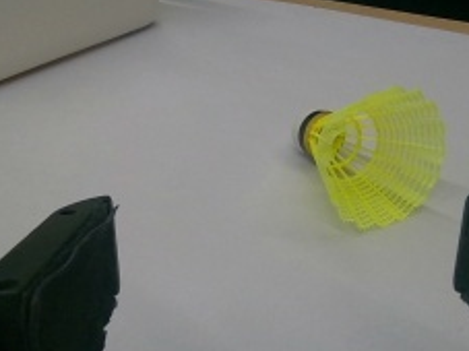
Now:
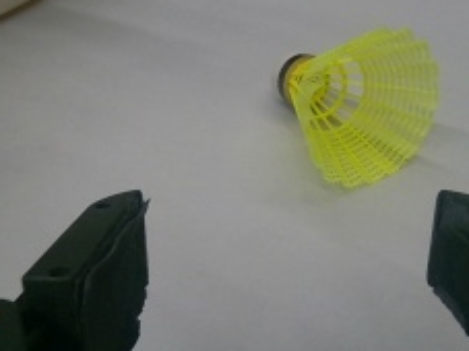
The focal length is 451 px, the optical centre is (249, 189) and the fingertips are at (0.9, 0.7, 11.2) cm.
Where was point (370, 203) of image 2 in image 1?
[382, 244]
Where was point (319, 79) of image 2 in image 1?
[339, 127]
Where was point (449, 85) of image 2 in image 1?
[453, 149]
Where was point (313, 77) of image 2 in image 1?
[333, 126]
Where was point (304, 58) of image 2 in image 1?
[323, 114]
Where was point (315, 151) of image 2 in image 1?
[332, 193]
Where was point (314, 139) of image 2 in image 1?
[331, 184]
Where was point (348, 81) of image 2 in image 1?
[362, 136]
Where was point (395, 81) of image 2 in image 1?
[406, 138]
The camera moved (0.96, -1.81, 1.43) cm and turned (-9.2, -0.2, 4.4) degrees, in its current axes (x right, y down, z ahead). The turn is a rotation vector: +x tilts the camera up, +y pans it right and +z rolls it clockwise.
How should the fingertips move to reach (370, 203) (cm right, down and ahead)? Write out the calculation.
In image 1: (382, 244)
Lens distortion: small
With the camera's turn undone = (382, 244) rotated by (9.2, 0.2, -4.4) degrees = (384, 161)
Shift in y = 161 − 203 = -42 px
Pixels from centre = 161 − 189 = -28 px
Depth = (focal length × move down − pixels from centre × move ahead) ÷ shift = (451 × (-1.81) − (-28) × 1.43) ÷ (-42) = (-816.31 − (-40.04)) ÷ (-42) = -776.27 ÷ (-42) = 18.5 cm
Right of the camera = (x − centre x) × depth ÷ focal length = (370 − 249) × 18.5 ÷ 451 = 5.0 cm
Down from the camera = (y − centre y) × depth ÷ focal length = (203 − 189) × 18.5 ÷ 451 = 0.6 cm
Offset = (right, down, depth) − fingertips = (5.0, 0.6, 18.5) − (0.9, 0.7, 11.2) = (4.1, -0.1, 7.3) cm
Between the fingers? no
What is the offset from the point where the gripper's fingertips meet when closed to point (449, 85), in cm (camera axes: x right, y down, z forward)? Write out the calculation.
In image 1: (453, 149)
Lens distortion: small
With the camera's turn undone = (453, 149) rotated by (9.2, 0.2, -4.4) degrees = (455, 58)
Shift in y = 58 − 85 = -27 px
Pixels from centre = 58 − 189 = -131 px
Depth = (focal length × move down − pixels from centre × move ahead) ÷ shift = (451 × (-1.81) − (-131) × 1.43) ÷ (-27) = (-816.31 − (-187.33)) ÷ (-27) = -628.98 ÷ (-27) = 23.3 cm
Right of the camera = (x − centre x) × depth ÷ focal length = (449 − 249) × 23.3 ÷ 451 = 10.3 cm
Down from the camera = (y − centre y) × depth ÷ focal length = (85 − 189) × 23.3 ÷ 451 = -5.4 cm
Offset = (right, down, depth) − fingertips = (10.3, -5.4, 23.3) − (0.9, 0.7, 11.2) = (9.4, -6.1, 12.1) cm
Between the fingers? no
